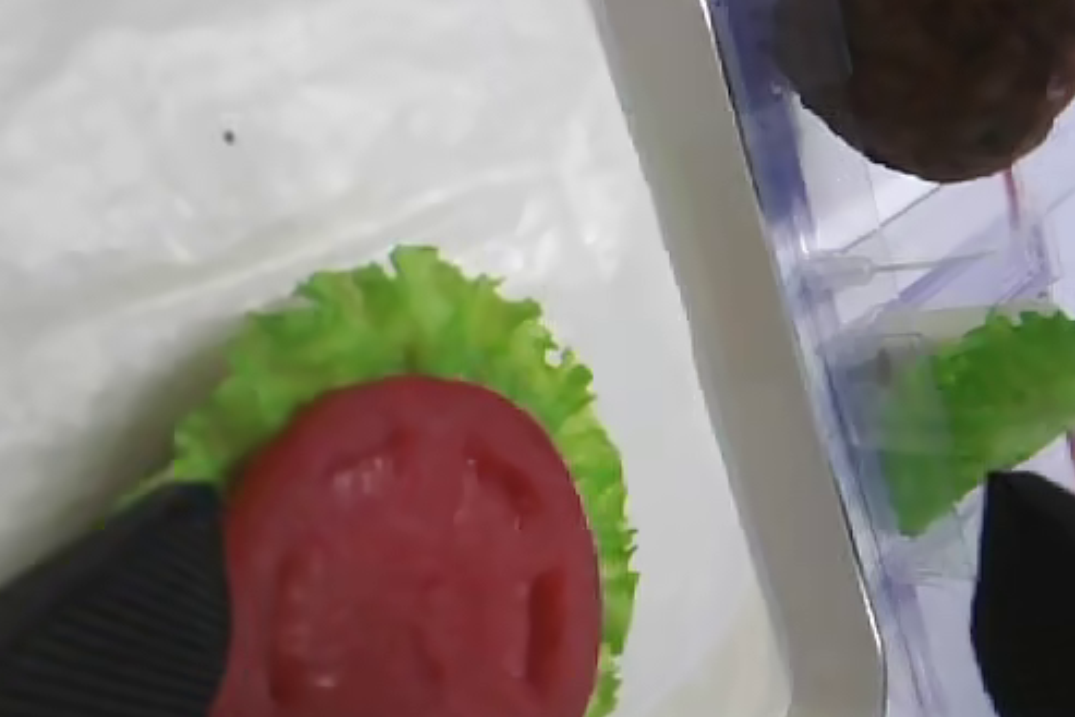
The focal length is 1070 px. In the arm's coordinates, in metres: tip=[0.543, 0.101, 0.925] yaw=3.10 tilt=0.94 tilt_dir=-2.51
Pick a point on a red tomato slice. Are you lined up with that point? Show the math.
Red tomato slice: at (406, 617)
Where the gripper would land if it went straight down: (289, 535)
Gap right in the image ≈ 0.023 m
Gap up in the image ≈ -0.015 m
Image right, in the arm's axes = (cos(yaw), sin(yaw)) = (cos(3.10), sin(3.10)) = (-0.999, 0.042)
Image up, in the arm's axes = (-sin(yaw), cos(yaw)) = (-0.042, -0.999)
Move = gap right × image right + gap up × image up = 0.023 × (-0.999, 0.042) + (-0.015) × (-0.042, -0.999) = (-0.022, 0.016) m
New position = tip + move = (0.543, 0.101) + (-0.022, 0.016) = (0.521, 0.117) m
Length of the move = √((-0.022)² + 0.016²) = 0.027 m
Lined up (within 0.02 m)? 0.027 ≥ 0.02, so no
